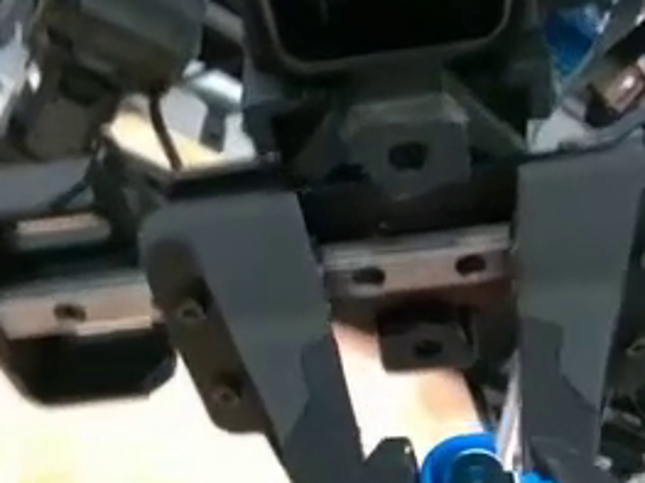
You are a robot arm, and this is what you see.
Taking the spot at (280, 177) as the closer one, how much farther is the spot at (91, 123) (m)?
Roughly 0.379 m
From this vantage point, how far off is the spot at (528, 72) (m)?
Roughly 0.151 m
How far is the spot at (180, 38) away from the spot at (521, 69) (m)?
Roughly 0.369 m
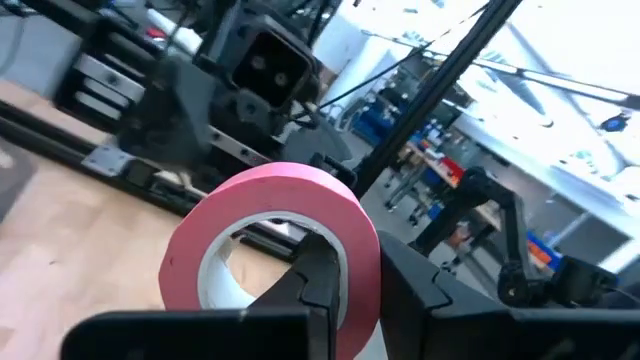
Taking the spot at (551, 27) as the closer one, how much farther is the spot at (464, 157) (m)?
Roughly 1.883 m
From this vantage point, how far off is the spot at (87, 129) (m)?
Roughly 0.626 m
How far is the spot at (464, 157) away from the spot at (551, 27) (m)?
Roughly 2.276 m
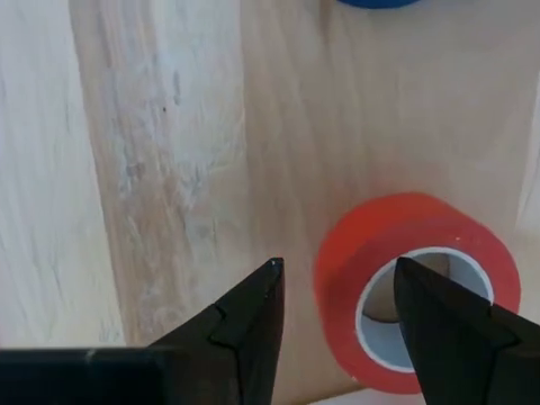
Taking the spot at (258, 327) as the closer one, how much farther is the spot at (34, 341) (m)?
Roughly 0.060 m
From this vantage point, how far off is the spot at (195, 296) (m)?
Roughly 0.124 m
How far is the spot at (258, 327) away from the spot at (195, 296) (m)?
Roughly 0.058 m
